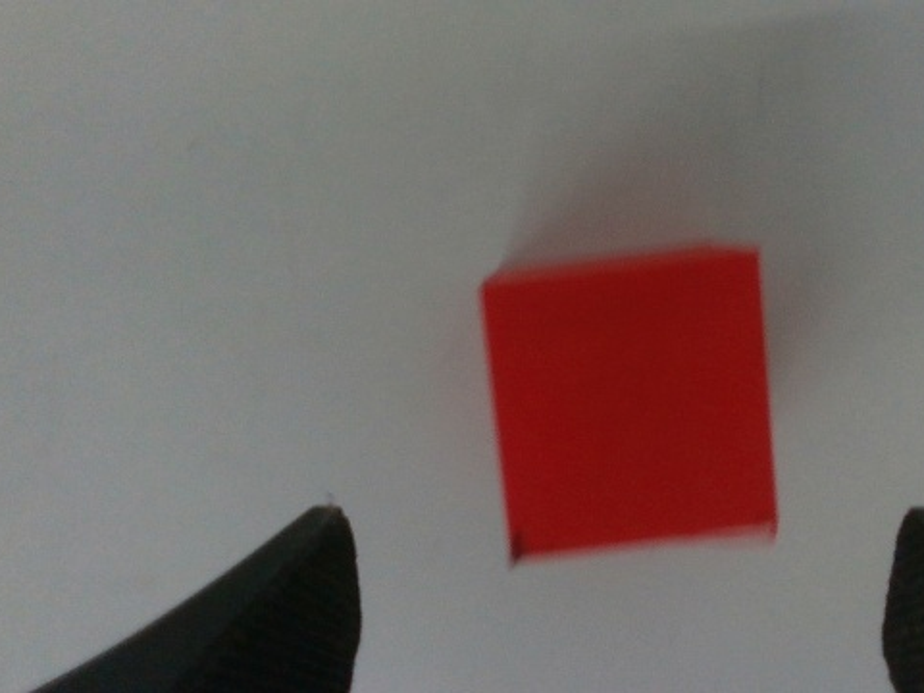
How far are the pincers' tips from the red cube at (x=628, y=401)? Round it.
4 cm
